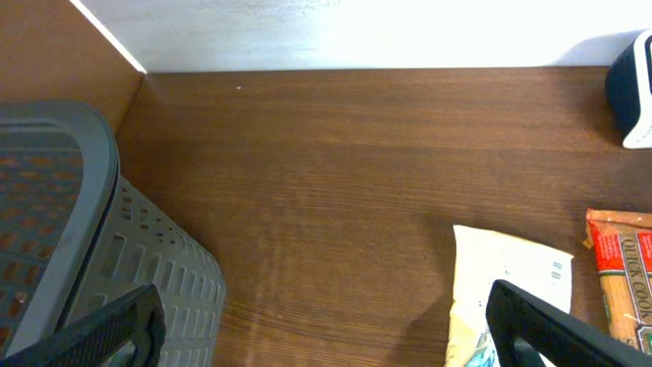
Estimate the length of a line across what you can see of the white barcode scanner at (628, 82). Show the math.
True size: about 12.2 cm
Edges: (628, 47), (628, 147)
Size in the image = 147 - 47 = 100 px
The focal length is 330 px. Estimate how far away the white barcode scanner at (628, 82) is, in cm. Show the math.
Distance = focal length * true size / size in the image = 330 * 12.2 / 100 = 40.3 cm
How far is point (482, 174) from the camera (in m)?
0.447
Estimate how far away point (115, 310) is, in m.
0.077
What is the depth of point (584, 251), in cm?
38.5
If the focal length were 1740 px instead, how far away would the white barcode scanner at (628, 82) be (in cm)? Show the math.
Distance = focal length * true size / size in the image = 1740 * 12.2 / 100 = 212.3 cm
